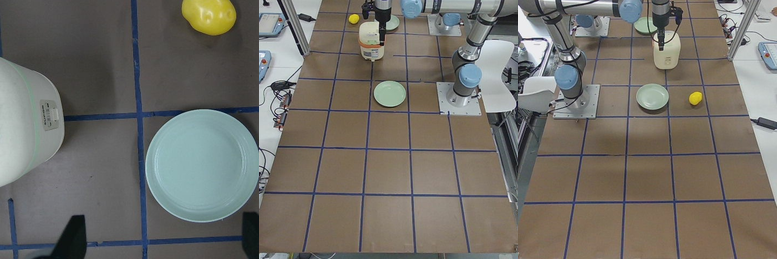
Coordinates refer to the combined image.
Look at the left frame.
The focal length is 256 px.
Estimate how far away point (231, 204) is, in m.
0.463
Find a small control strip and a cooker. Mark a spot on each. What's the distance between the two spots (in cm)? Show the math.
Small control strip: pixel (49, 116), depth ≈ 36.4 cm
Cooker: pixel (3, 132), depth ≈ 28.8 cm
Difference across the image ≈ 3.1 cm
Depth difference = 36.4 - 28.8 = 7.6 cm
Total distance = sqrt(difference across the image^2 + depth difference^2) = sqrt(3.1^2 + 7.6^2) = 8.2 cm
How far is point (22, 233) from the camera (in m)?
0.482
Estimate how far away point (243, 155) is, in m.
0.457
